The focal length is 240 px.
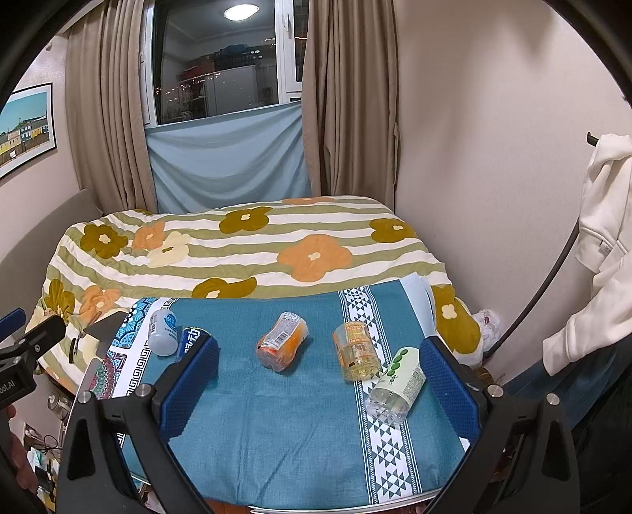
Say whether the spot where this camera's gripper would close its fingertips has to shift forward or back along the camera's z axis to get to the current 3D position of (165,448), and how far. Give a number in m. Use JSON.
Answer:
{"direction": "back", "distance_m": 0.087}

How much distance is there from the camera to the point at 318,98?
1160mm

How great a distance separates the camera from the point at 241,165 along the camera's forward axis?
145.6 cm

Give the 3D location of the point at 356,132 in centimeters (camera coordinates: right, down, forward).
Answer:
(23.8, -83.4, 129.0)

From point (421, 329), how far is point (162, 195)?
178.4 cm

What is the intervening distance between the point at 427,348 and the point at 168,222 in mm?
1427

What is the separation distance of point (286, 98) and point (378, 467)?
1.709 m

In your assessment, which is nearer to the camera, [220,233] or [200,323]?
[200,323]

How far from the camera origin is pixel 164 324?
1.237ft

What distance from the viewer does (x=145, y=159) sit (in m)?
1.187

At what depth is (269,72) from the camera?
3.747ft

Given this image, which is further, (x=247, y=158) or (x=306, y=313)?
(x=247, y=158)

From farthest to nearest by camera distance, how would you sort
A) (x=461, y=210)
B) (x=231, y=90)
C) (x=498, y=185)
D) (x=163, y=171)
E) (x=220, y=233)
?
(x=163, y=171) → (x=231, y=90) → (x=220, y=233) → (x=461, y=210) → (x=498, y=185)

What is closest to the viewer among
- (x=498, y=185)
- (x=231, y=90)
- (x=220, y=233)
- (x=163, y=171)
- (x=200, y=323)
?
(x=200, y=323)

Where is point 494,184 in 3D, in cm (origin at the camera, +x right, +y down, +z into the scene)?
(62.0, -30.0, 64.3)

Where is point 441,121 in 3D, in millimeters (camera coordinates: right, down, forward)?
(565, -672, 841)

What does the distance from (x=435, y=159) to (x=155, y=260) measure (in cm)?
140.3

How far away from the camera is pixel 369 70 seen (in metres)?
1.064

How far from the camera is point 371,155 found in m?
1.420

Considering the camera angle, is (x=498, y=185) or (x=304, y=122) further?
(x=304, y=122)

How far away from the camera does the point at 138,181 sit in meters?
1.233

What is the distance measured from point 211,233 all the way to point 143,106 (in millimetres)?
1112

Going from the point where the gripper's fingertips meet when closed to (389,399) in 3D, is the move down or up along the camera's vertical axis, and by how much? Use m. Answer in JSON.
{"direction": "down", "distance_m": 0.132}

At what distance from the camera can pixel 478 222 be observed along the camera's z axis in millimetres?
765

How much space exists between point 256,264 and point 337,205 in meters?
0.602

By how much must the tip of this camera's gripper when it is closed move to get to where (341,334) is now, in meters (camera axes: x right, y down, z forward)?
(0.036, 0.063, 0.237)

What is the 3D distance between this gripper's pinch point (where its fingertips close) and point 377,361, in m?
0.236
